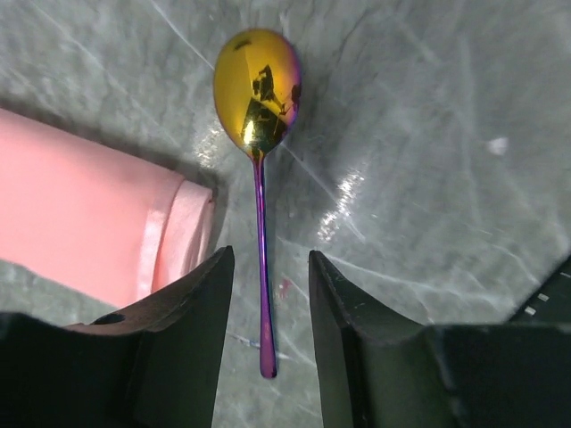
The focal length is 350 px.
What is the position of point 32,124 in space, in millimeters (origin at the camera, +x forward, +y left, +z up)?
(165, 121, 44)

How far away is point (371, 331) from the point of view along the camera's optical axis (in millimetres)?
69

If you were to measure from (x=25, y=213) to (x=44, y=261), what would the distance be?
1.16 inches

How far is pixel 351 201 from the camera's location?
18.6 centimetres

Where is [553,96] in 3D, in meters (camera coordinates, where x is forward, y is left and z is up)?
(0.162, -0.126, 0.056)

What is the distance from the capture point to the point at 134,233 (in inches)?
6.64

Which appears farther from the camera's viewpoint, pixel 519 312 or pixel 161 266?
pixel 519 312

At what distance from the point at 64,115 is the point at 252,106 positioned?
103 mm

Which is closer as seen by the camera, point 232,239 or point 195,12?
point 195,12

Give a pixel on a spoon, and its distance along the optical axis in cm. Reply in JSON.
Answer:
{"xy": [257, 89], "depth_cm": 14.4}

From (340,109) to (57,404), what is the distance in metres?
0.156

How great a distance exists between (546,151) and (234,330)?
0.200 metres

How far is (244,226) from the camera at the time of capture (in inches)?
7.65

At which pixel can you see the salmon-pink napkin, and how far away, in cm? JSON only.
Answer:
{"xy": [89, 232], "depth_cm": 17.3}

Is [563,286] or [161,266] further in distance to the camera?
[563,286]

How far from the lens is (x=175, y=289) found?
98 millimetres

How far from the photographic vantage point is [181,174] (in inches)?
7.26

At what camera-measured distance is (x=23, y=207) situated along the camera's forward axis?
0.176 meters

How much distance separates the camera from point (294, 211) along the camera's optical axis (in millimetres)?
190
